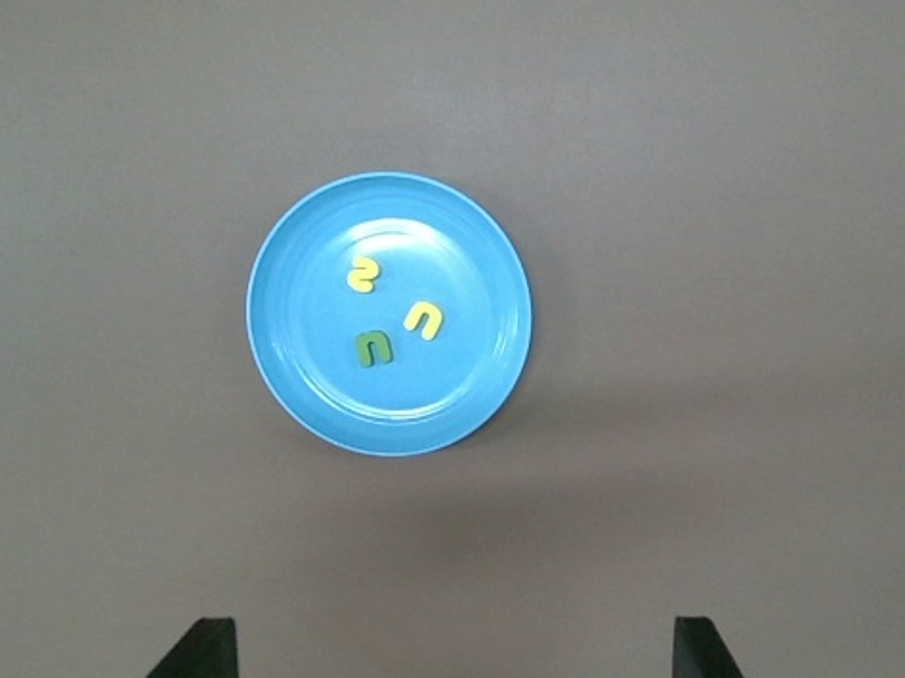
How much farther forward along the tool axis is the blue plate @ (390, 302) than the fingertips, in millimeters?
371 mm.
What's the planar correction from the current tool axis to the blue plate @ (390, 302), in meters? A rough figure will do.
Left: 0.07 m; up: 0.07 m.
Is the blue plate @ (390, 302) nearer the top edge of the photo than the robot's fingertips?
Yes.
